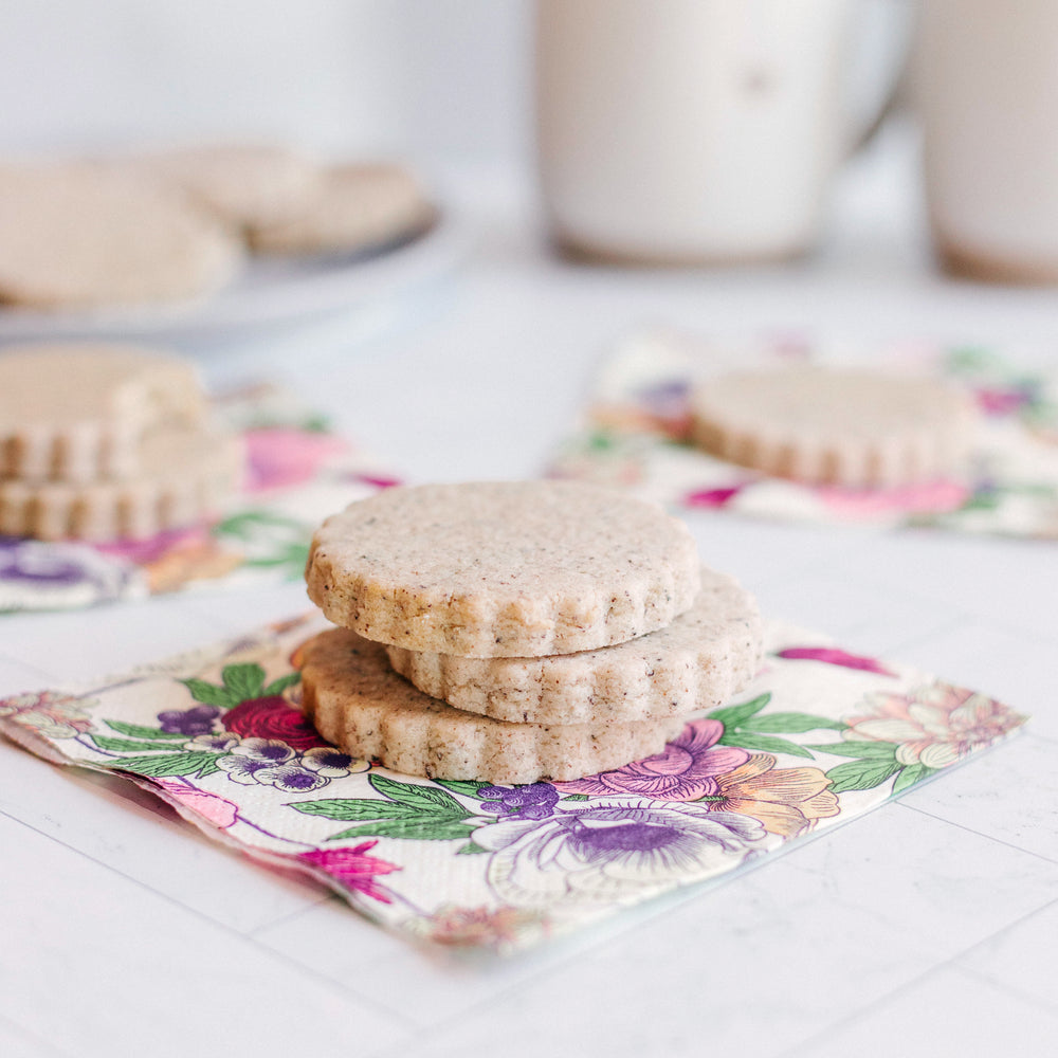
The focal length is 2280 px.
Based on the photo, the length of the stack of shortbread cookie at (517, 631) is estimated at 7.2 cm.
